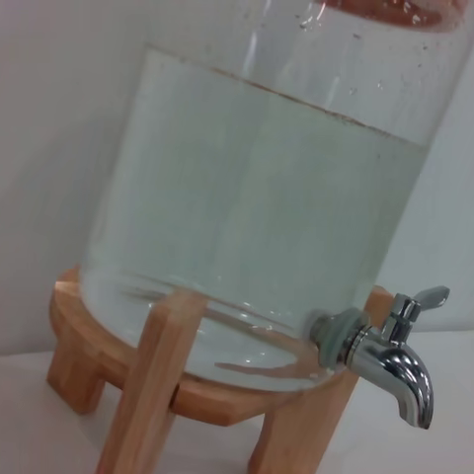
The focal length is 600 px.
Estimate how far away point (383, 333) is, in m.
0.276
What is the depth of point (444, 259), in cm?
72.2
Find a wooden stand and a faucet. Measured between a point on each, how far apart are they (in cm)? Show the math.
Wooden stand: at (91, 357), depth ≈ 25.4 cm
Faucet: at (378, 355), depth ≈ 26.9 cm
Offset in the image plane ≈ 12.4 cm
Depth offset = 26.9 - 25.4 = 1.5 cm
Distance = √(offset in the image plane² + depth offset²) = √(12.4² + 1.5²) = 12.5 cm
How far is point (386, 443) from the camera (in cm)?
46.8
